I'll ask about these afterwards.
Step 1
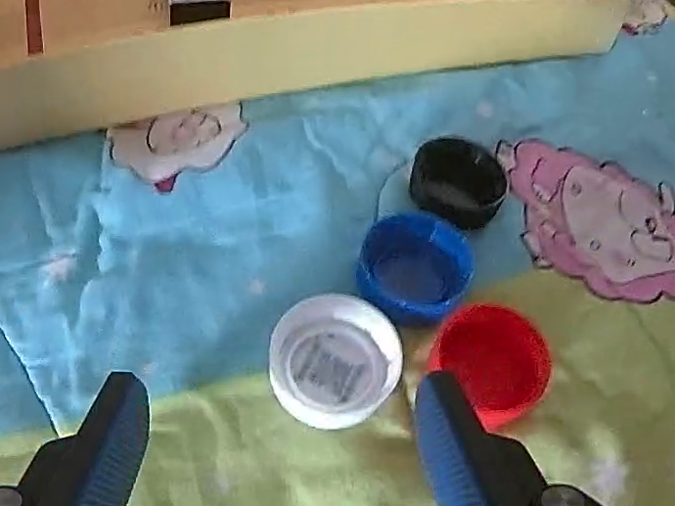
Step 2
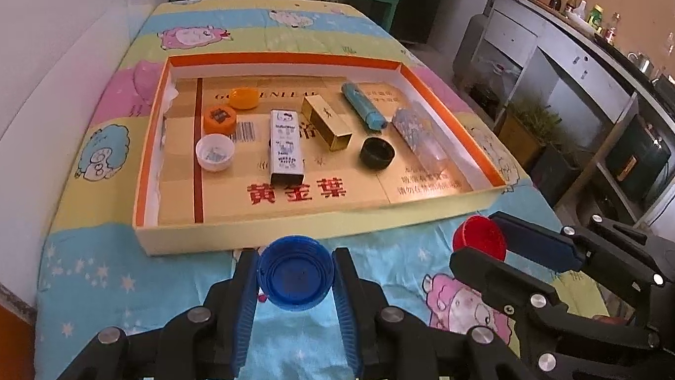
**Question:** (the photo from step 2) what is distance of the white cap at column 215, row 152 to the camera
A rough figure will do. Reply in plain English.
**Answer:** Its depth is about 23 centimeters.

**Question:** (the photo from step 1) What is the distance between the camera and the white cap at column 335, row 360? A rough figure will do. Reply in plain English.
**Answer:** Looks like 14 centimeters.

